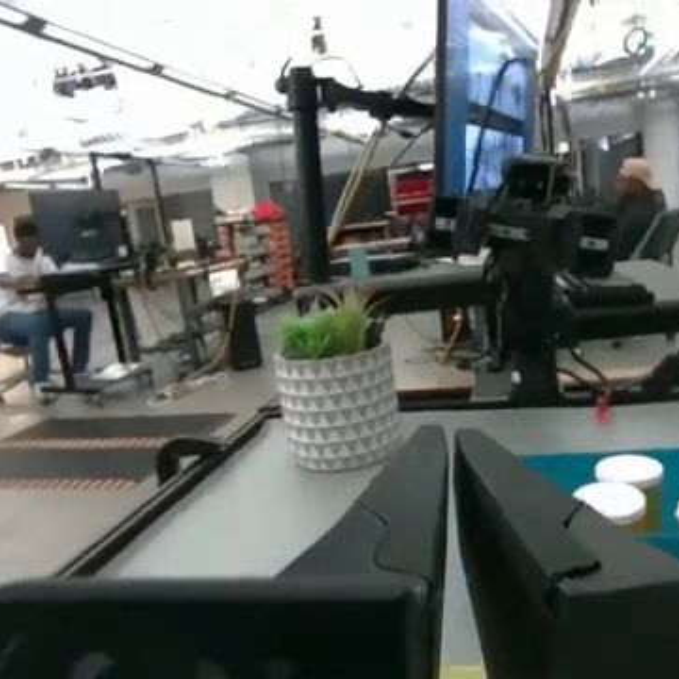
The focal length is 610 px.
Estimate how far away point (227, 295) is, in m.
3.630
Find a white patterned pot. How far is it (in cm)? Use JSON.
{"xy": [338, 389], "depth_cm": 57.7}
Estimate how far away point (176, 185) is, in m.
4.073
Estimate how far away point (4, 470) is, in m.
2.633
